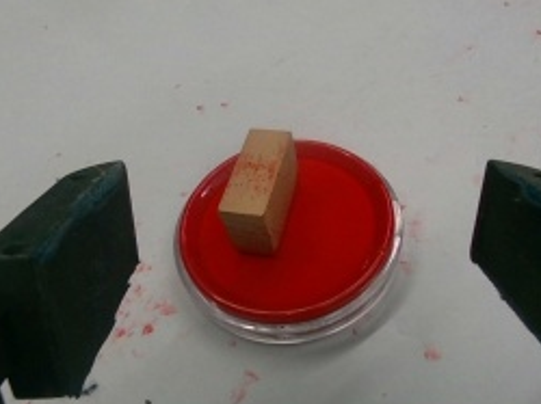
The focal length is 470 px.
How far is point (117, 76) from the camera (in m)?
0.254
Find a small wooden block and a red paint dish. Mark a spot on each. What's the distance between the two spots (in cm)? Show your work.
Small wooden block: at (254, 204), depth ~ 14.2 cm
Red paint dish: at (288, 297), depth ~ 14.9 cm
Gap in the image plane ~ 3.1 cm
Depth gap = 14.9 - 14.2 = 0.7 cm
Straight-line distance = sqrt(gap in the image plane**2 + depth gap**2) = sqrt(3.1**2 + 0.7**2) = 3.2 cm
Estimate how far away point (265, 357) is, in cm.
15.2
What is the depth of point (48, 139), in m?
0.232
